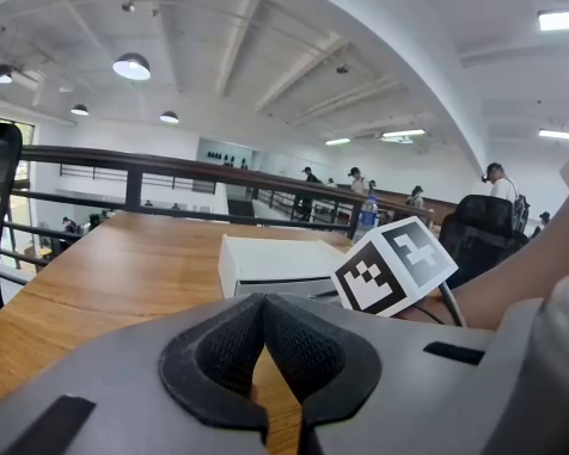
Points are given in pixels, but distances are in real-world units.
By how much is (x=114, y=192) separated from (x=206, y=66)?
15.347 feet

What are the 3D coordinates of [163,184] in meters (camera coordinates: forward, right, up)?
(4.508, -3.599, 1.227)

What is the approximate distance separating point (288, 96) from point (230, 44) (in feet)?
7.05

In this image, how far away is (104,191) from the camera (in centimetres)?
392.9

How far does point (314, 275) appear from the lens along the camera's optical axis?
11.81 inches

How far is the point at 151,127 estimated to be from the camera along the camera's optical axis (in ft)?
13.05

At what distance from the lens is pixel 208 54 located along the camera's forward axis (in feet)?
8.59

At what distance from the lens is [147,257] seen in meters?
0.31

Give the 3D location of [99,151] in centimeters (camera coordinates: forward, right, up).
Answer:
(46.4, -74.7, 29.5)

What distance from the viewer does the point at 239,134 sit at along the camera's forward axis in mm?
5082

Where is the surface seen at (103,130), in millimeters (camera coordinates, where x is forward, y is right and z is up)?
(3303, -5407, 2804)

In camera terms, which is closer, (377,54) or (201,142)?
(377,54)

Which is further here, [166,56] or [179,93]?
[179,93]

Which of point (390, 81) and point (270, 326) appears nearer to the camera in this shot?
point (270, 326)

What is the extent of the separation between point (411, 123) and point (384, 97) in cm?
115.6

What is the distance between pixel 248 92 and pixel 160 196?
158.74 inches

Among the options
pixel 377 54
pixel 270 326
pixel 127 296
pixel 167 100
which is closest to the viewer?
pixel 270 326

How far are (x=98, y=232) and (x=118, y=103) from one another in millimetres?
6166

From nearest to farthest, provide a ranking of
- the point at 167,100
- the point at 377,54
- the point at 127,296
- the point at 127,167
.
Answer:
the point at 127,296, the point at 127,167, the point at 377,54, the point at 167,100

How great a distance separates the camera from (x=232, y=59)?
272.9 cm

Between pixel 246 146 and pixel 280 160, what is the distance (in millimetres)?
1203

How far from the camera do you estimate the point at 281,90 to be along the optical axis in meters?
3.80

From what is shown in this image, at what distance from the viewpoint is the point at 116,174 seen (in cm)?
401.4
